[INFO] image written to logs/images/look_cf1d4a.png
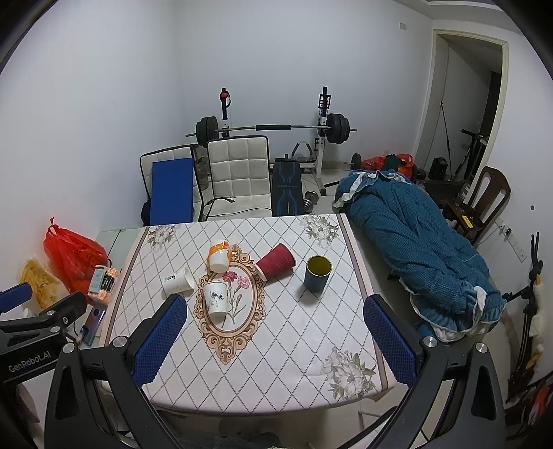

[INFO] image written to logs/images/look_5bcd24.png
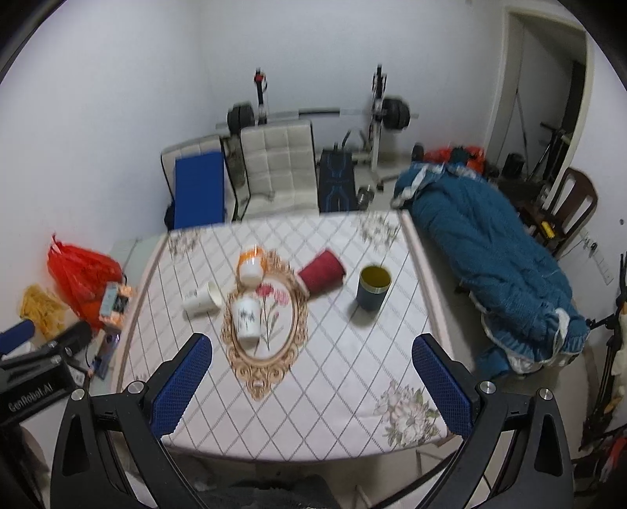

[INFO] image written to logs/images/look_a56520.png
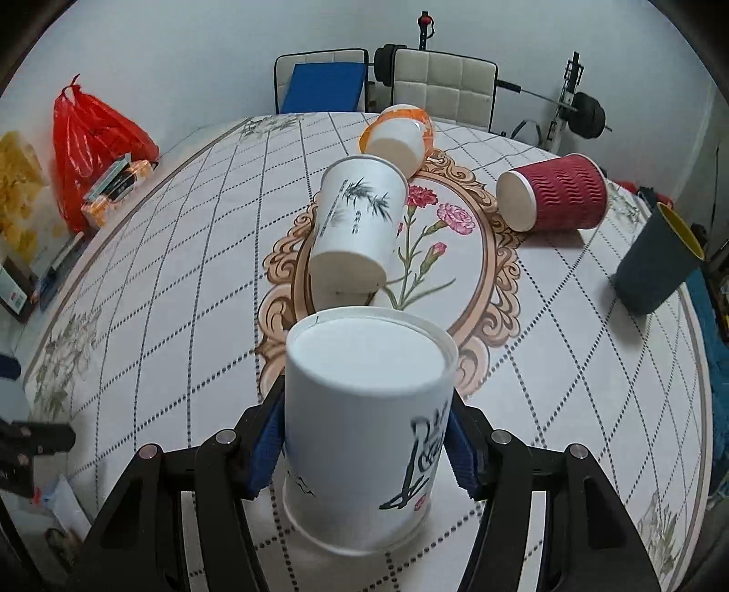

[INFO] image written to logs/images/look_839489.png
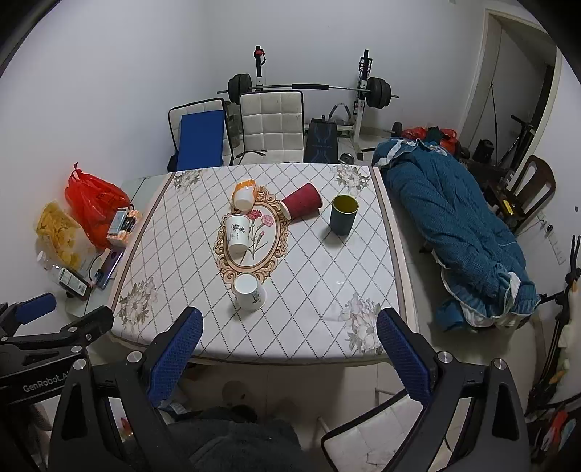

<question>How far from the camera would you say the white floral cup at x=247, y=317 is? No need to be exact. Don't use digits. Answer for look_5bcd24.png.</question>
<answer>fifty-three centimetres</answer>
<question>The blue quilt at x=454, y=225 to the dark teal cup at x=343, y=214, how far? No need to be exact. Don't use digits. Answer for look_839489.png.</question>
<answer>one hundred centimetres</answer>
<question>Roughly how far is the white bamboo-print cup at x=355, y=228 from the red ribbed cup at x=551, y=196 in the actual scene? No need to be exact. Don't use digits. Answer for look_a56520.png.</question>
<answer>nineteen centimetres</answer>
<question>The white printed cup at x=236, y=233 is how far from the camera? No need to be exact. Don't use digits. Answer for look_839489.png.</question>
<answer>sixty-one centimetres</answer>
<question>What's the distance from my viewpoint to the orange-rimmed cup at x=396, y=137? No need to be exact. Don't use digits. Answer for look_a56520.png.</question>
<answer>twenty-five centimetres</answer>
